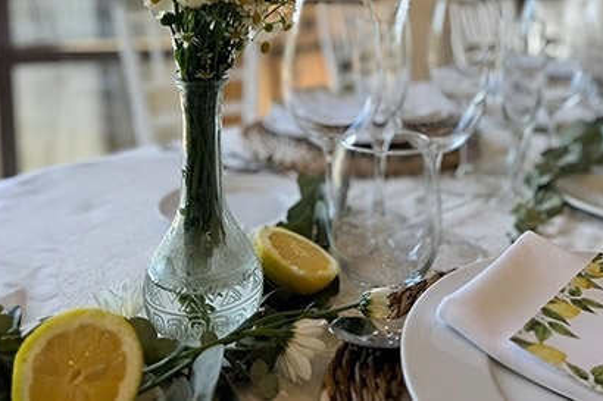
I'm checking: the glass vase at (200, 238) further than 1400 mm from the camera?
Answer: No
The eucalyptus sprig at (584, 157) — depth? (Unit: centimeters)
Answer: 107.1 cm
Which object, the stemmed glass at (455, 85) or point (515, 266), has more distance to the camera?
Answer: The stemmed glass at (455, 85)
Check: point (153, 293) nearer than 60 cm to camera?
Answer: No
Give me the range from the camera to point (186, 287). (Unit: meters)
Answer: 0.752 m
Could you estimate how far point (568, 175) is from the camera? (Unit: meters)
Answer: 1.056 m
